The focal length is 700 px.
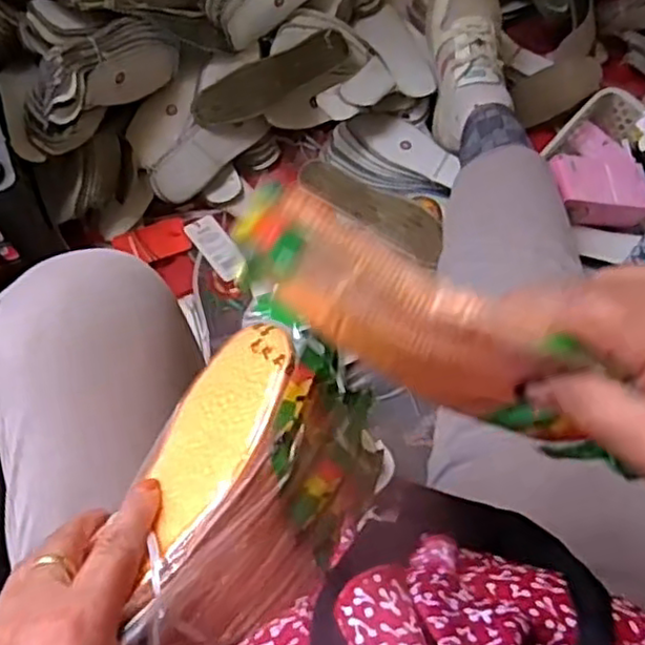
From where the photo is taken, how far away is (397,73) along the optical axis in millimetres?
948

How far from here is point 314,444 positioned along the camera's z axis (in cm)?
37.2

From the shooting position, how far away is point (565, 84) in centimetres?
94.2

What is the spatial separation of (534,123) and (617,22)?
8.26 inches

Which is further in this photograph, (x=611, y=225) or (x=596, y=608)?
(x=611, y=225)

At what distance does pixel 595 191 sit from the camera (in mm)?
830

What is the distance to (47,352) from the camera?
0.39m

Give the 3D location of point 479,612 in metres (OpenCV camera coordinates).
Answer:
(0.062, 0.115, 0.294)

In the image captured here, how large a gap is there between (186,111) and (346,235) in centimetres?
69.3

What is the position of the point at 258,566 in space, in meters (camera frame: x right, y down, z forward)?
(-0.032, 0.119, 0.353)

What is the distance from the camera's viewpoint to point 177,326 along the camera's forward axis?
1.493ft

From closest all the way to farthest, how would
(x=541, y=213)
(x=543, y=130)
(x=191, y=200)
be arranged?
(x=541, y=213) < (x=191, y=200) < (x=543, y=130)

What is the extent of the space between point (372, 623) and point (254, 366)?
0.14 meters

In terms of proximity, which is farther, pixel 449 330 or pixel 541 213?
pixel 541 213

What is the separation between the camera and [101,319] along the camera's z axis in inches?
15.56

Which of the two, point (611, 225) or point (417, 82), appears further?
point (417, 82)

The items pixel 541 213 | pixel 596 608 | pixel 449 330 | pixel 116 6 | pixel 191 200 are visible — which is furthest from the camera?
pixel 191 200

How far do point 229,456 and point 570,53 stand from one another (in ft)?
2.69

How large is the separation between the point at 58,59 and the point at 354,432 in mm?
549

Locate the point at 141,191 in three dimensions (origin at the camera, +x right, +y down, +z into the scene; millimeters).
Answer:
(-229, -166, 857)

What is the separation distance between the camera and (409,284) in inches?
10.62

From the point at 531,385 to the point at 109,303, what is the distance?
0.774 ft

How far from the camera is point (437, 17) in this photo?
0.88m
